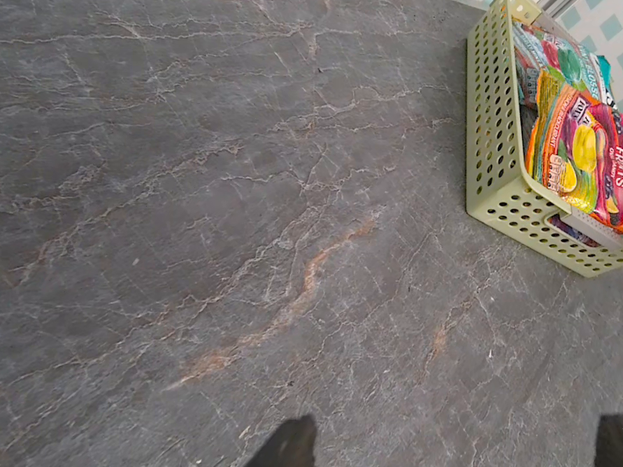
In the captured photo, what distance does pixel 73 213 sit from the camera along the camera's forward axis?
291 mm

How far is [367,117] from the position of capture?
41.9 cm

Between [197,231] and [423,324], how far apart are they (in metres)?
0.171

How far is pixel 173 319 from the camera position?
0.955ft

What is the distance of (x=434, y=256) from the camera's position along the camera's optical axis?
392mm

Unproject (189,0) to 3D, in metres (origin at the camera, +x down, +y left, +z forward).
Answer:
(-0.165, 0.086, 0.377)

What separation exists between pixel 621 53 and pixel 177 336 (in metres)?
0.718

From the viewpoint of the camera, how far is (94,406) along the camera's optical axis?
0.264 meters

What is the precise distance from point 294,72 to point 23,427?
26.9 cm

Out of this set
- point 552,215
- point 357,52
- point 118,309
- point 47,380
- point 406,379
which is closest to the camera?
point 47,380

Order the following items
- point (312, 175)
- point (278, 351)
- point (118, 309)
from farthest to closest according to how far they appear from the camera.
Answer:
point (312, 175)
point (278, 351)
point (118, 309)

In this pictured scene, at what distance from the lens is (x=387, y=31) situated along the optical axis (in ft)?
1.593

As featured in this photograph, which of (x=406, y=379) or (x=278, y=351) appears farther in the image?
(x=406, y=379)

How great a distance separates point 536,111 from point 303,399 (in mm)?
313

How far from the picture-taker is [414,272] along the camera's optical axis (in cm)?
37.6

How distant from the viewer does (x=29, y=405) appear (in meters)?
0.255

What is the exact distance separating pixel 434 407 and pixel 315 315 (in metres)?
0.107

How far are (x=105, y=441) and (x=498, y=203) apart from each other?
31.1 centimetres

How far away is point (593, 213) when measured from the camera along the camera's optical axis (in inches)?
15.19

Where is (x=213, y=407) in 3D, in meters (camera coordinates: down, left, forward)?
(0.084, 0.046, 0.283)

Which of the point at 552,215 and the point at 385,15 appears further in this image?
the point at 385,15

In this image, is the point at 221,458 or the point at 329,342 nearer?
the point at 221,458

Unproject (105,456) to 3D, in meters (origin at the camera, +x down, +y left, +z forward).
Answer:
(0.092, 0.085, 0.258)
